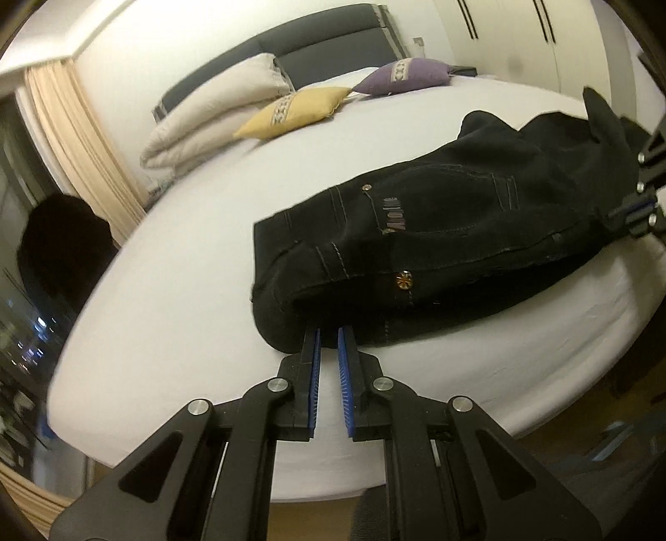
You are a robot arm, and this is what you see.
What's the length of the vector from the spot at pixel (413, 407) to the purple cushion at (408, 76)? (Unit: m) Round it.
1.29
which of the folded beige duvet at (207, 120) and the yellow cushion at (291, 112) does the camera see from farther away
folded beige duvet
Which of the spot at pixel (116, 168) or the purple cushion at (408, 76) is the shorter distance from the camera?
purple cushion at (408, 76)
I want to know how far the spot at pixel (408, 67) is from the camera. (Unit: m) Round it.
0.90
